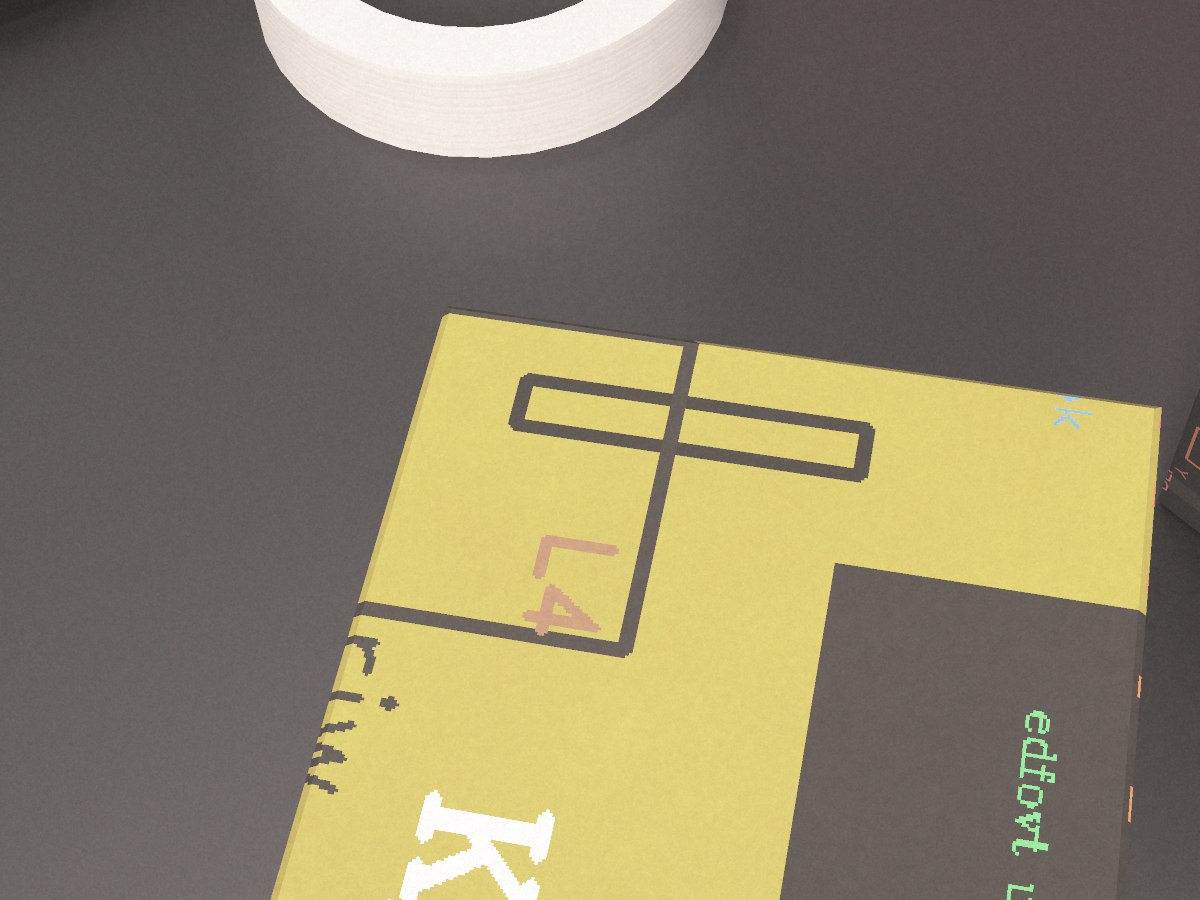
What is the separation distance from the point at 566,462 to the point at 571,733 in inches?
1.07

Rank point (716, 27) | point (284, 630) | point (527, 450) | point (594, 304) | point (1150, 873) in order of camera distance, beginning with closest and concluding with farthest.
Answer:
point (527, 450) < point (1150, 873) < point (284, 630) < point (594, 304) < point (716, 27)

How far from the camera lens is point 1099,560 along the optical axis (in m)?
0.184

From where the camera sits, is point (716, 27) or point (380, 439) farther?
point (716, 27)

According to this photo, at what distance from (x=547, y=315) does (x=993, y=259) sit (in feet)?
0.281

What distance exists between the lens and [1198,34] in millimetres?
422

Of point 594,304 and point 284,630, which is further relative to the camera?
point 594,304

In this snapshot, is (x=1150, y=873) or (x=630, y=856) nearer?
(x=630, y=856)

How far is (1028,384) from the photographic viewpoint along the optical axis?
380mm

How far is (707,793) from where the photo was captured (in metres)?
0.174

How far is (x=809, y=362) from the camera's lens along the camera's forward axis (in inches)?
7.74

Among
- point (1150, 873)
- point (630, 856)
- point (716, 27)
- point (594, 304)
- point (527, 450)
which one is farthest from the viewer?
point (716, 27)

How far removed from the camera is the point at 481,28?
1.311 feet

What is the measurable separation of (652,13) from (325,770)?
25.1 cm

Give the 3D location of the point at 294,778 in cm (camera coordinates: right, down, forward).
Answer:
(-5.1, 5.5, 34.6)

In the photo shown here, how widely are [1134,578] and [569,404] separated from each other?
5.4 centimetres

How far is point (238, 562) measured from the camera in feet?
1.207

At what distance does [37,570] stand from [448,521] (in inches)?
7.87

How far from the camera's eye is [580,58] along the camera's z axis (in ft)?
1.297

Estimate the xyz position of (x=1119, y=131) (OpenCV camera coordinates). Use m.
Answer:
(0.103, -0.063, 0.410)

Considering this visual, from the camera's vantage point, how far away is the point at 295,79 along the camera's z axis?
42.2 centimetres

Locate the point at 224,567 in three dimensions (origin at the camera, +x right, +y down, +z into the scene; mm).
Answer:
(-67, 21, 368)

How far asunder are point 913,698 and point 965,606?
1.0 centimetres
